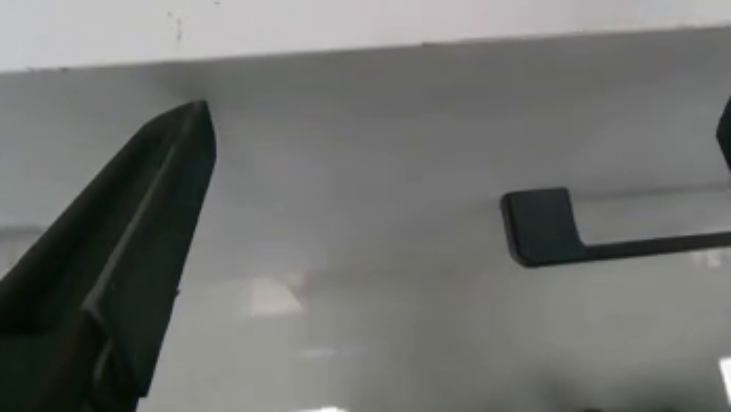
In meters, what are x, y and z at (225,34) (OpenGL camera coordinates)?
(-0.023, 0.028, -0.110)

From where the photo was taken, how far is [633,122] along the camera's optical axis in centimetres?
15.2

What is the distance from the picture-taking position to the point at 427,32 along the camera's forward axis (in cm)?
11.0

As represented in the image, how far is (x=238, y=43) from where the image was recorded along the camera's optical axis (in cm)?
11.0

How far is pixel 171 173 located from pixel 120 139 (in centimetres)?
3.8

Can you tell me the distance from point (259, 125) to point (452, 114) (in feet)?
0.13

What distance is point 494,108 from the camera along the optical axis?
5.40 inches

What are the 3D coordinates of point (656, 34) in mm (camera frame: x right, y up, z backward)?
(50, 29, -111)

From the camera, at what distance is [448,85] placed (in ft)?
0.41

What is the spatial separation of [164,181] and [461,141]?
7.3cm

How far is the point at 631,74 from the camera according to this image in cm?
12.6

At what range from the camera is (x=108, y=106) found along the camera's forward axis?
12.3 cm

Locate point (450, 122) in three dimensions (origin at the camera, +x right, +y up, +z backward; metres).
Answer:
(0.018, 0.018, -0.142)

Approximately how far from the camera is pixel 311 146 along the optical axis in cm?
14.8

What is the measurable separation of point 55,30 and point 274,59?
0.115ft

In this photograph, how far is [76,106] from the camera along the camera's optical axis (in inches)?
4.84

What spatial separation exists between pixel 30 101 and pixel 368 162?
73 mm

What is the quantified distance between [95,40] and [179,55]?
14 millimetres
